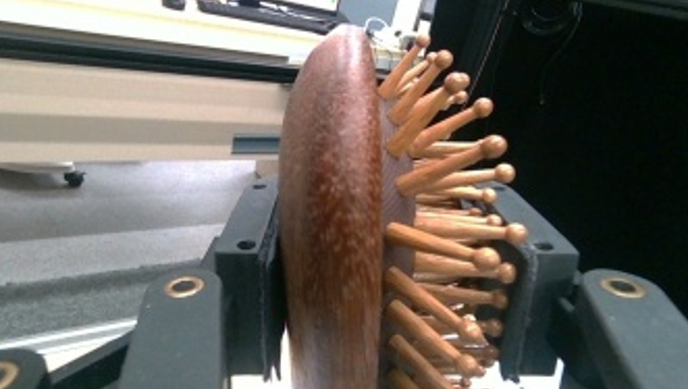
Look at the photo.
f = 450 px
**Which has the larger depth value, the point at (391,315) or the point at (558,154)? Tell me briefly.**
The point at (558,154) is deeper.

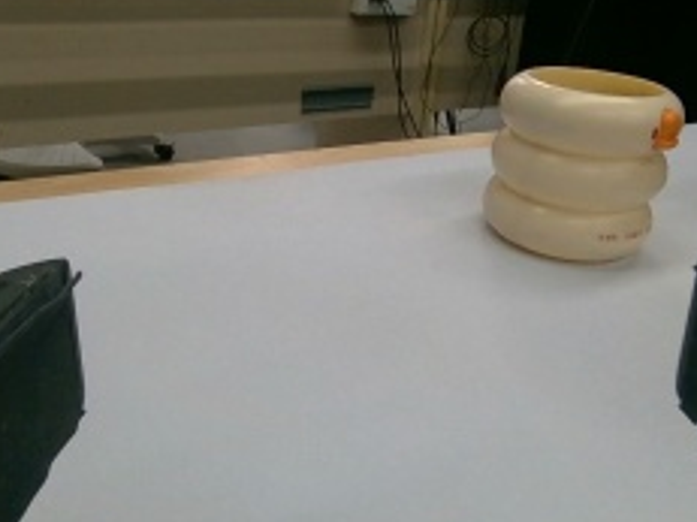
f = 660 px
**Which has the larger depth value, the point at (565,46) or the point at (92,257)? Tell me briefly.**
The point at (565,46) is deeper.

